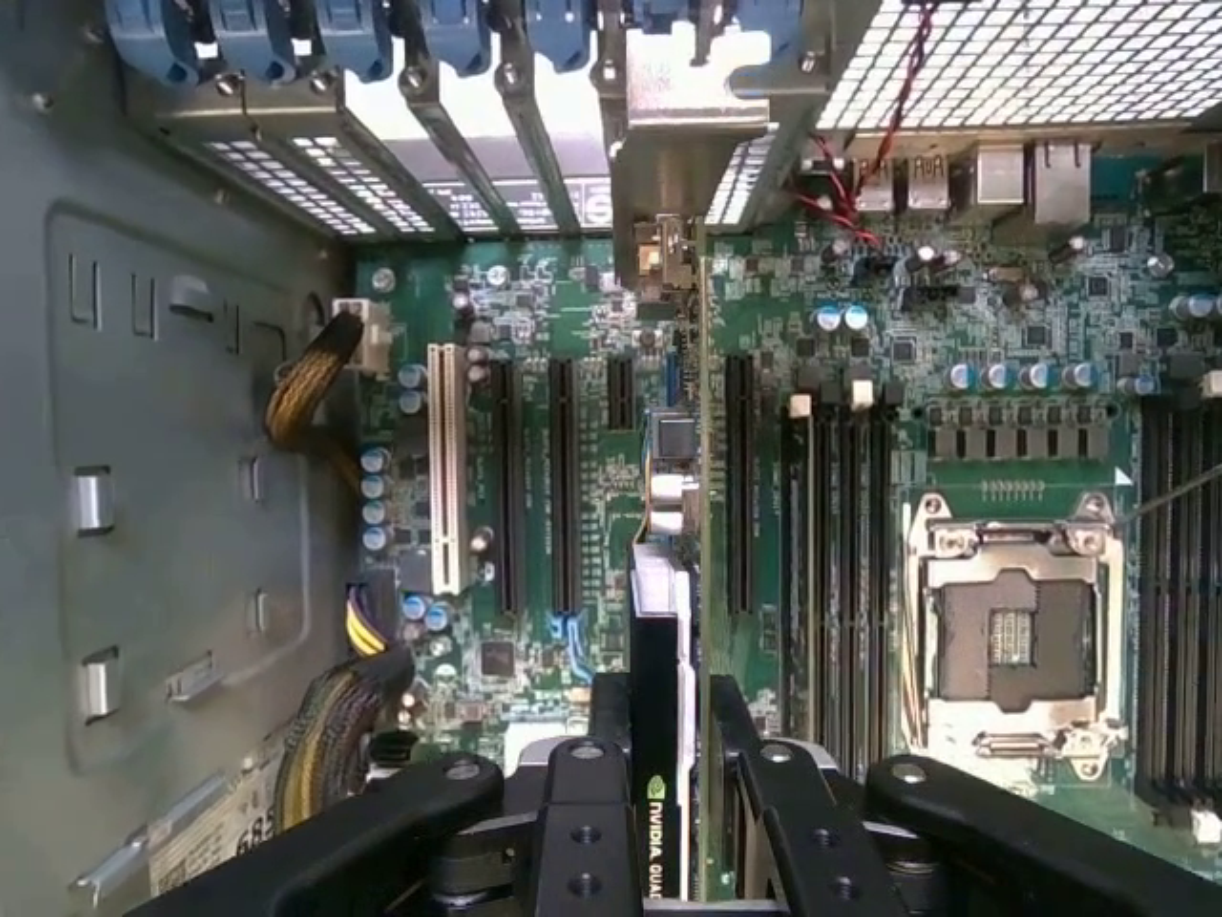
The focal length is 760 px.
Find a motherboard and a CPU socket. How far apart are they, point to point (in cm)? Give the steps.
Motherboard: at (930, 419), depth: about 25.9 cm
CPU socket: at (1012, 635), depth: about 26.1 cm
Difference across the image: about 8.1 cm
Depth difference = 26.1 - 25.9 = 0.2 cm
Total distance = sqrt(difference across the image^2 + depth difference^2) = sqrt(8.1^2 + 0.2^2) = 8.1 cm
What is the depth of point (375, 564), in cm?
26.9
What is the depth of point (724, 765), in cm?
12.2
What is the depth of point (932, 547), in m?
0.261
